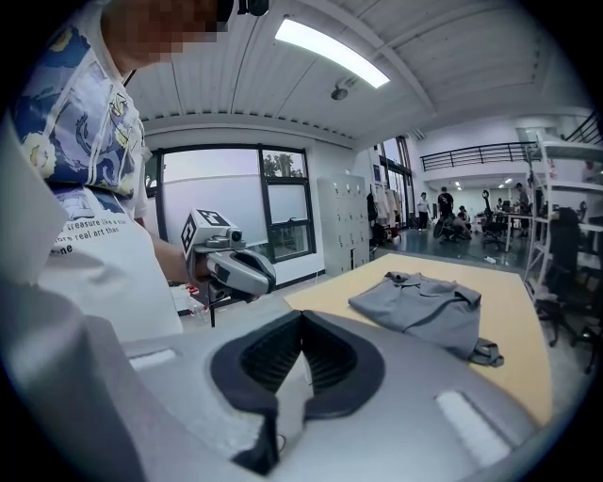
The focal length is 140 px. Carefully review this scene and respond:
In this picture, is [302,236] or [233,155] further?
[302,236]

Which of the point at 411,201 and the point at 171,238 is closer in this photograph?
the point at 171,238

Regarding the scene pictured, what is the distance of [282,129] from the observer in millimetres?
2040

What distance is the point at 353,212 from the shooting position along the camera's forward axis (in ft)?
8.194

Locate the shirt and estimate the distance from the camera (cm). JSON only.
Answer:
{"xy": [425, 306], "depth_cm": 39.7}

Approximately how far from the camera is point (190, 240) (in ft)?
0.611

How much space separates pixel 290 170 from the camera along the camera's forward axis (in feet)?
8.591

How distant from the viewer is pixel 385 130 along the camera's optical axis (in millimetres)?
2189

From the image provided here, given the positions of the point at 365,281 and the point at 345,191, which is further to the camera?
the point at 345,191

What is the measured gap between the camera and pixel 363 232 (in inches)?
105.72

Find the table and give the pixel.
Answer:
(528,358)

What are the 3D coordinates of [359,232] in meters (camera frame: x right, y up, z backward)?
(1.077, 0.176, -2.629)

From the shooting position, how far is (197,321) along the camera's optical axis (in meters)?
1.449

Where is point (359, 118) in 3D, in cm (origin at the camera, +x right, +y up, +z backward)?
(103.9, 230.8, -204.1)

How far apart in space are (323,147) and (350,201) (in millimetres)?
1326

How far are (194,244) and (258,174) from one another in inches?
99.81

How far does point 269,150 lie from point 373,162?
284.8 cm

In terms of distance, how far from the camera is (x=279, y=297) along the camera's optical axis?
2.133 meters

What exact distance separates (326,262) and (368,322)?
2321mm
